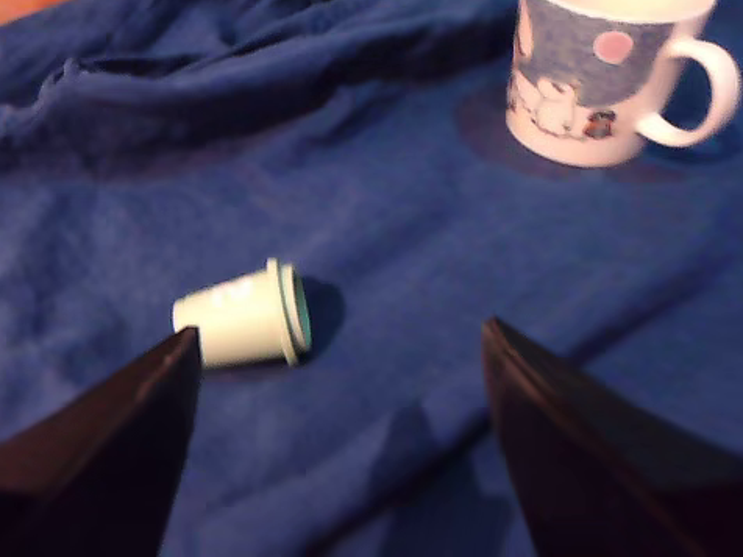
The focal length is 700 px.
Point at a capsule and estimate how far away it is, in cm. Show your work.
Location: (245, 314)
Edge pixels: (228, 281), (264, 362)
Apparent size = √((264 − 228)² + (362 − 281)²) = 89 px
Physical size ≈ 3.0 cm
Depth = focal length × physical size ÷ apparent size = 700 × 3.0 ÷ 89 = 23.6 cm
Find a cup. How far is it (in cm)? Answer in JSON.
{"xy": [603, 49], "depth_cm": 30.0}
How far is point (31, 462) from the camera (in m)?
0.08
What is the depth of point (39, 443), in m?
0.09
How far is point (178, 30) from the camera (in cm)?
38.8
